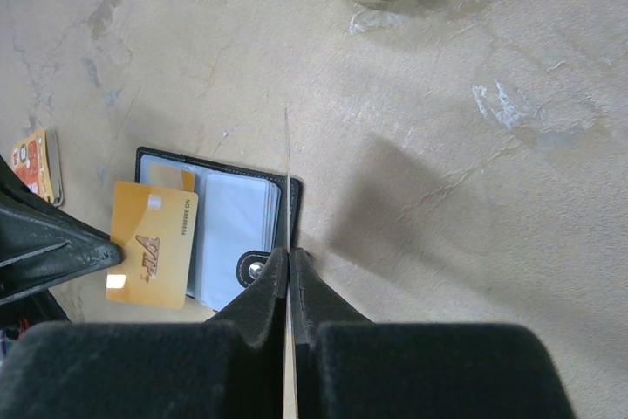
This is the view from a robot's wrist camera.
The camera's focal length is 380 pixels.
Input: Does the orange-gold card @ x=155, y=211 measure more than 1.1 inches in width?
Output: yep
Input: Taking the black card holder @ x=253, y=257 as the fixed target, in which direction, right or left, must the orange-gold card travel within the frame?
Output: right
